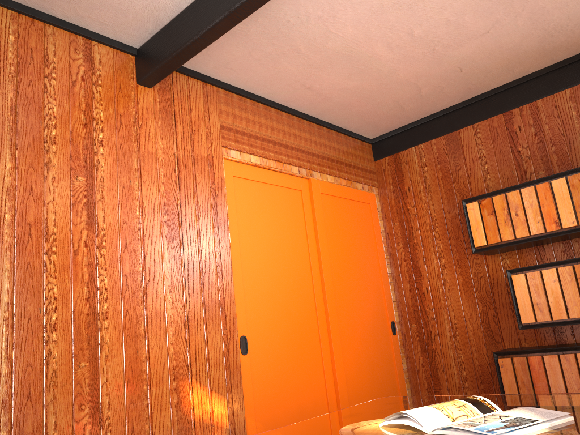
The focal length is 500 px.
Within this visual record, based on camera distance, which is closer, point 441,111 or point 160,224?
point 160,224

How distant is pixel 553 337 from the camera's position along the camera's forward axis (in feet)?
11.0

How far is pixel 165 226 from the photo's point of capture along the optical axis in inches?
105

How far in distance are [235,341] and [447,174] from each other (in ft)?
7.25

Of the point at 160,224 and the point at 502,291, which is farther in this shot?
the point at 502,291

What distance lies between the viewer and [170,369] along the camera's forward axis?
8.11ft

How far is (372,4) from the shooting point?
2.65 meters

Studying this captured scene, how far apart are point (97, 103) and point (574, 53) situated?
10.1 feet

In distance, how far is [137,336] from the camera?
7.84 ft

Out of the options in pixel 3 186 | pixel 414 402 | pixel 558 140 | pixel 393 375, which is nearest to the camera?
pixel 414 402

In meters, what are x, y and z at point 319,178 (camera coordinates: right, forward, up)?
(0.23, 3.83, 0.30)

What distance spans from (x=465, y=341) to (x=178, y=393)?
2272mm

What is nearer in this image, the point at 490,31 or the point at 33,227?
the point at 33,227

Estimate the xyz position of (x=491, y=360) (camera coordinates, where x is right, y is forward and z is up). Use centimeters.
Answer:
(145, 362, -103)

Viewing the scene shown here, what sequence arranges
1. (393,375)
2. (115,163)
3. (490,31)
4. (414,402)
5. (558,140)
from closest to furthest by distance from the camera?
(414,402) → (115,163) → (490,31) → (558,140) → (393,375)

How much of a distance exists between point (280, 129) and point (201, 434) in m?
2.06

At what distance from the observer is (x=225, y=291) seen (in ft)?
9.36

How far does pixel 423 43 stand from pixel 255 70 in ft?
3.44

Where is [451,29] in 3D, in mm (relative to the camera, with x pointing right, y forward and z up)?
(952, 2958, 1109)

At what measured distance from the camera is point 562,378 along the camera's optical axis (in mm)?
3025

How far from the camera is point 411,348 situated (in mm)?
4056

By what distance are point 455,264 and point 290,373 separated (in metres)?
1.59

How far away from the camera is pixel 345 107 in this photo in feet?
12.5
